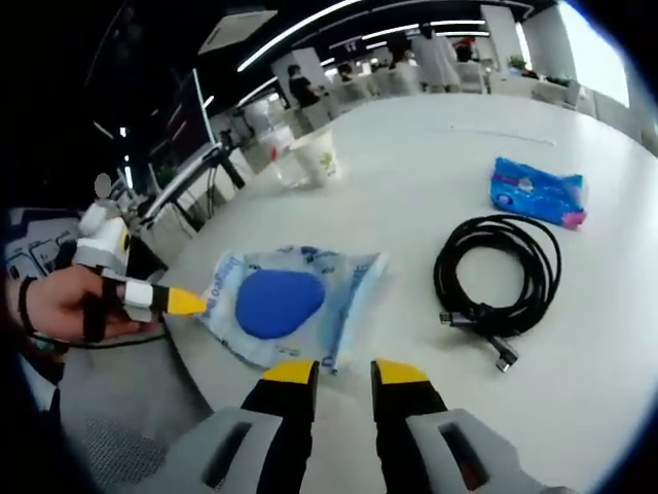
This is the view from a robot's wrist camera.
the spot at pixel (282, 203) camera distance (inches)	14.3
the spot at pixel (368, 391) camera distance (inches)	4.9
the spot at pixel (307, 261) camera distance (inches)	8.8
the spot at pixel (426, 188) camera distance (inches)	9.7
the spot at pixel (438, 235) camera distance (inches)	7.5
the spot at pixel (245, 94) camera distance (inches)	126.6
